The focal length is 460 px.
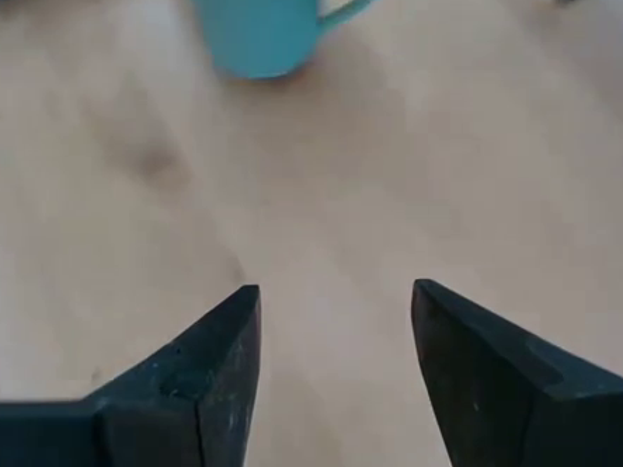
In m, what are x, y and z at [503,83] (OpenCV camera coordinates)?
(0.118, -0.092, 0.283)

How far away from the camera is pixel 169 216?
0.258 metres

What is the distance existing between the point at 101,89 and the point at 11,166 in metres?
0.075

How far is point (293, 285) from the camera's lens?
0.241 meters

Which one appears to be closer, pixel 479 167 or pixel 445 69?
pixel 479 167

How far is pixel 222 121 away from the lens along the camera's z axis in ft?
0.917

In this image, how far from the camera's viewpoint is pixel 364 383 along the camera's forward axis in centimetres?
22.2

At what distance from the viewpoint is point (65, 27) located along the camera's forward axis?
313 mm

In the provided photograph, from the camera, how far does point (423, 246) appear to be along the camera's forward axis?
246mm

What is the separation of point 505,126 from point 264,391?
0.202 metres

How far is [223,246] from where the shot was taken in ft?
0.820

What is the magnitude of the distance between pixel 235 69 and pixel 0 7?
20.3cm

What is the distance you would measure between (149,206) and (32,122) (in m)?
0.106

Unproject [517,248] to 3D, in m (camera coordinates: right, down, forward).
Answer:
(0.108, 0.008, 0.244)

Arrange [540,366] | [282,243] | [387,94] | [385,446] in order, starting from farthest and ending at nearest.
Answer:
[387,94] → [282,243] → [385,446] → [540,366]

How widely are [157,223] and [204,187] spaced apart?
0.034 metres

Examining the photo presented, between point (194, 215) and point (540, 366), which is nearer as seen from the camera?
point (540, 366)

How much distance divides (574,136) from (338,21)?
15.3cm

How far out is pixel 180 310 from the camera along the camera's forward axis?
238mm

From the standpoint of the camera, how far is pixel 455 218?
0.826 ft

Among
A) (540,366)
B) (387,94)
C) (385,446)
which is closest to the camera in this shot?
(540,366)

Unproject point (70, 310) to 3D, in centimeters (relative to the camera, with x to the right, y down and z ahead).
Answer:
(-13.0, 4.2, 24.0)

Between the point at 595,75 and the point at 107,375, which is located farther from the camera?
the point at 595,75
